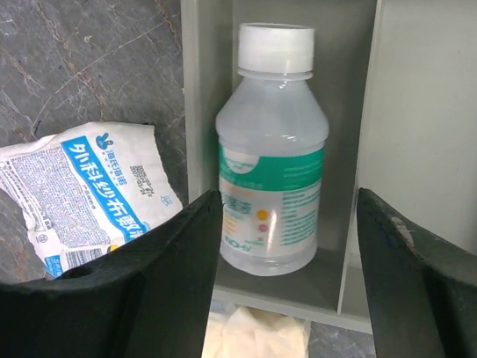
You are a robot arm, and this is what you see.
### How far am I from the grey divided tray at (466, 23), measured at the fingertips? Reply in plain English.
The grey divided tray is 0.098 m away.

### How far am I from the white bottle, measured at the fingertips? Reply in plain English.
The white bottle is 0.030 m away.

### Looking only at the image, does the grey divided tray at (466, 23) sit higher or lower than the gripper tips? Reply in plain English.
In the image, the grey divided tray at (466, 23) appears higher than the gripper tips.

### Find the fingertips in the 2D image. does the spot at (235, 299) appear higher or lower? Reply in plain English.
In the 2D image, the spot at (235, 299) appears lower than the fingertips.

